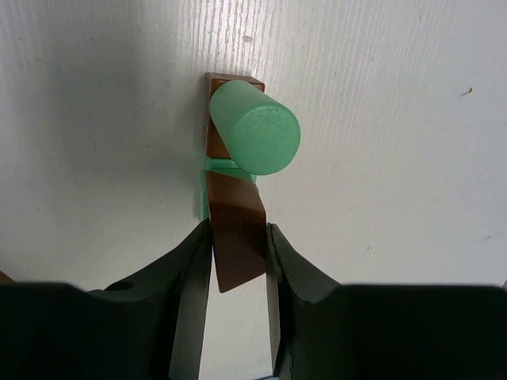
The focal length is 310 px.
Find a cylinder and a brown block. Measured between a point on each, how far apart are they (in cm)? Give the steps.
Cylinder: at (257, 128), depth ~ 11.6 cm
Brown block: at (236, 207), depth ~ 13.1 cm
Gap across the image ~ 3.2 cm
Depth gap = 13.1 - 11.6 = 1.5 cm
Distance = sqrt(gap across the image**2 + depth gap**2) = sqrt(3.2**2 + 1.5**2) = 3.5 cm
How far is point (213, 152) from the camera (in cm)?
17.8
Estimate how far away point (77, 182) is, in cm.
19.7
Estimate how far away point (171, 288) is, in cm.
7.4
